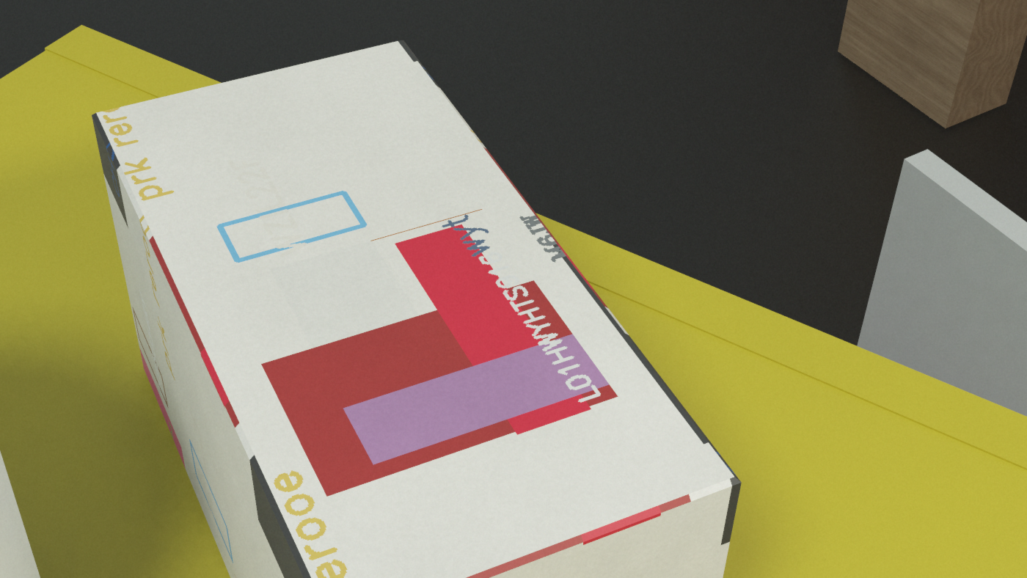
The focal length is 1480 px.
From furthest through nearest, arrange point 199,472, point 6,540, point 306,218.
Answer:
point 199,472 → point 306,218 → point 6,540

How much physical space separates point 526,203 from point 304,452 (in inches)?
2.64

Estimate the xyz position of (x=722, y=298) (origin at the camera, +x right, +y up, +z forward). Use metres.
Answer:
(0.049, -0.002, 0.345)

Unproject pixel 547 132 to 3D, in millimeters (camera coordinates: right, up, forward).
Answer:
(59, 270, 2549)

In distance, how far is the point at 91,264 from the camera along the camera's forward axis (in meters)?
0.35

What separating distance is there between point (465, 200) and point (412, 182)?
1.1cm

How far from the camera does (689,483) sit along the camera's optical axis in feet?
0.70

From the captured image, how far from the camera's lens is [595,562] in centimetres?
21.1

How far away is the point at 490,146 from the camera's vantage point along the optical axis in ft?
8.25

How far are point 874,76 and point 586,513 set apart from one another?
102.26 inches

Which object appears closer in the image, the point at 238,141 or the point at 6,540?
the point at 6,540

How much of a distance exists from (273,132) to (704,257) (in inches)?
81.56

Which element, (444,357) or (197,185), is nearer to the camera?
(444,357)

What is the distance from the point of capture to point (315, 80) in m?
0.29

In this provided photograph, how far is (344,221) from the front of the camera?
255 mm

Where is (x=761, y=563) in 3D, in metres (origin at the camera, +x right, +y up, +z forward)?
(0.048, -0.054, 0.289)

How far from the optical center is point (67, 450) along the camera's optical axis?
1.004 feet

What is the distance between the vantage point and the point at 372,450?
216 millimetres

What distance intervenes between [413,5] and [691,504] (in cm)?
270.0

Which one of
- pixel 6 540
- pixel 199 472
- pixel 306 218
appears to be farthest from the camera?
pixel 199 472

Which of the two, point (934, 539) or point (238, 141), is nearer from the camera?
point (238, 141)

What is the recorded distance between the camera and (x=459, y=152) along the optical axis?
27.0 centimetres

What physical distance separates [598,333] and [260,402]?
5.4cm
